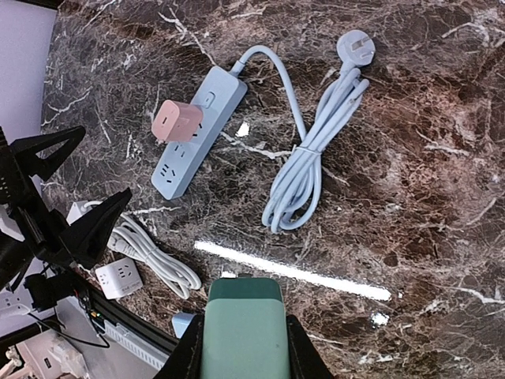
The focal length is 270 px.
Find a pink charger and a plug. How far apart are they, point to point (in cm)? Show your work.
Pink charger: at (177, 120), depth ≈ 26.4 cm
Plug: at (355, 45), depth ≈ 21.2 cm
Gap across the image ≈ 18.2 cm
Depth gap = 26.4 − 21.2 = 5.2 cm
Straight-line distance = √(gap across the image² + depth gap²) = √(18.2² + 5.2²) = 18.9 cm
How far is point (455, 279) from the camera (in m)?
0.215
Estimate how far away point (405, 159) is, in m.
0.230
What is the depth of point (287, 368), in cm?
6.7
